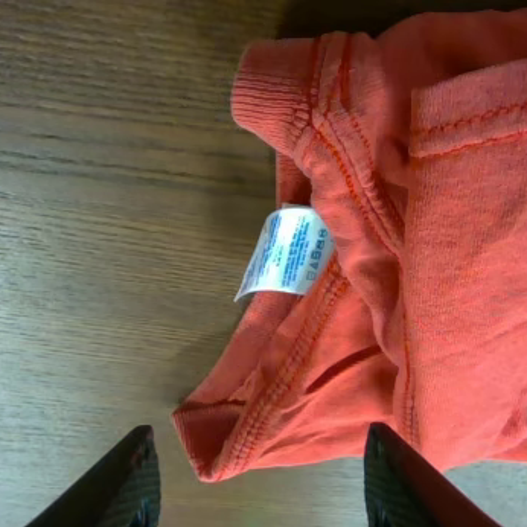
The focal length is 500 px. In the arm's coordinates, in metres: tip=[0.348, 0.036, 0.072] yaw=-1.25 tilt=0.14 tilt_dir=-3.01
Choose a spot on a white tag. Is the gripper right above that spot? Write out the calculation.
White tag: pixel (296, 244)
Spot straight below the gripper: (269, 252)
Offset right in the image ~ 0.007 m
Offset up in the image ~ 0.003 m
Image right, in the arm's axes = (cos(yaw), sin(yaw)) = (cos(-1.25), sin(-1.25)) = (0.315, -0.949)
Image up, in the arm's axes = (-sin(yaw), cos(yaw)) = (0.949, 0.315)
Move = offset right * image right + offset up * image up = 0.007 * (0.315, -0.949) + 0.003 * (0.949, 0.315) = (0.005, -0.006) m
Target = tip + move = (0.348, 0.036) + (0.005, -0.006) = (0.353, 0.030) m
Length of the move = sqrt(0.005**2 + (-0.006)**2) = 0.008 m
Lined up (within 0.02 m)? 0.008 < 0.02, so yes
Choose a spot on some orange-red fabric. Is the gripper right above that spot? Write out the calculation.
Orange-red fabric: pixel (512, 145)
Spot straight below the gripper: (269, 252)
Offset right in the image ~ 0.051 m
Offset up in the image ~ 0.046 m
Image right, in the arm's axes = (cos(yaw), sin(yaw)) = (cos(-1.25), sin(-1.25)) = (0.315, -0.949)
Image up, in the arm's axes = (-sin(yaw), cos(yaw)) = (0.949, 0.315)
Move = offset right * image right + offset up * image up = 0.051 * (0.315, -0.949) + 0.046 * (0.949, 0.315) = (0.060, -0.034) m
Target = tip + move = (0.348, 0.036) + (0.060, -0.034) = (0.408, 0.002) m
Length of the move = sqrt(0.060**2 + (-0.034)**2) = 0.069 m
Lined up (within 0.02 m)? 0.069 >= 0.02, so no
